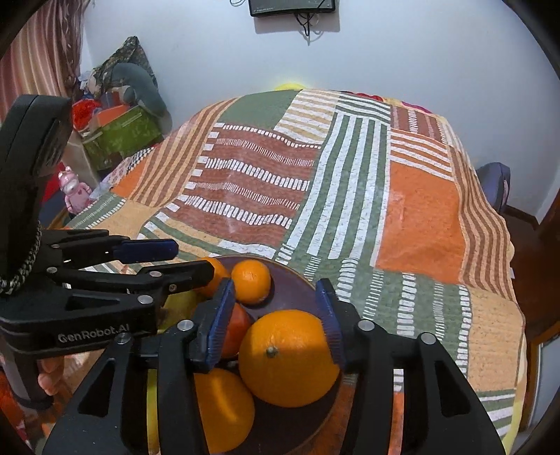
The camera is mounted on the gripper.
[request] Checking: how far is the dark fruit plate near (x=294, y=280) from my camera right now?
[reply] 18.3 cm
[request] How far away does the orange near (x=291, y=357) sit from the point where this was shot?
[reply] 10.5 cm
[request] Which one is farther, camera-wise: the surface at (x=298, y=216) or the surface at (x=146, y=179)?
[reply] the surface at (x=146, y=179)
[request] Which is closest to the camera between the surface at (x=228, y=93) and the surface at (x=329, y=141)?
[reply] the surface at (x=329, y=141)
[request] Tell me whether the surface at (x=235, y=96) is closer to the camera than the surface at (x=380, y=216). Return a boolean.
[reply] false
[request] Please verify whether the lens is less than 30 cm from the surface at (x=371, y=300). Return a boolean.
[reply] true
